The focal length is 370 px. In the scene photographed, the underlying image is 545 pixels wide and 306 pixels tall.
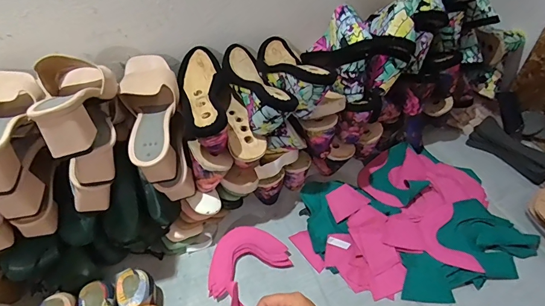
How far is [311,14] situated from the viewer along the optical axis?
706 mm

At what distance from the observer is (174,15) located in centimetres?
62.2

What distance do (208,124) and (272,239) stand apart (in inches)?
9.56

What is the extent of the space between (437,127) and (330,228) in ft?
1.188

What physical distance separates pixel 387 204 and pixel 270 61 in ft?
1.133

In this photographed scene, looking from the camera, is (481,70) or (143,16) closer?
(143,16)

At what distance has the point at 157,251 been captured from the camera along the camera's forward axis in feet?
2.140

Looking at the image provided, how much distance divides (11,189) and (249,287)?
0.372 m

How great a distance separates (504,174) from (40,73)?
82.9 cm

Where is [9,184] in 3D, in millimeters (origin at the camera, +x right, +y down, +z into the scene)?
(-299, 35, 424)

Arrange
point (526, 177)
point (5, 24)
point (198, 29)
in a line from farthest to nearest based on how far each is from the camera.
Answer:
point (526, 177) → point (198, 29) → point (5, 24)

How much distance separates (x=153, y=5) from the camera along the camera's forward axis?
1.966ft

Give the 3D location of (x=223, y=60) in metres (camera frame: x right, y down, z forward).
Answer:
(-0.087, -0.167, 0.672)

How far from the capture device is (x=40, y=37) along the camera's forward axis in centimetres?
55.9

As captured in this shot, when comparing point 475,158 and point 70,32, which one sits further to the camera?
point 475,158

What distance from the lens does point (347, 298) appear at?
593mm

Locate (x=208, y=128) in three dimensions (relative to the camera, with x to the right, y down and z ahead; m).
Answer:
(-0.091, -0.034, 0.527)

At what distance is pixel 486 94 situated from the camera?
30.61 inches

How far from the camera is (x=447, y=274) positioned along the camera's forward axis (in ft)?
1.974

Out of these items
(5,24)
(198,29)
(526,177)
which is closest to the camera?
(5,24)

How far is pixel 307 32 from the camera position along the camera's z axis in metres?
0.730

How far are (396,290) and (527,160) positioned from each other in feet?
1.258
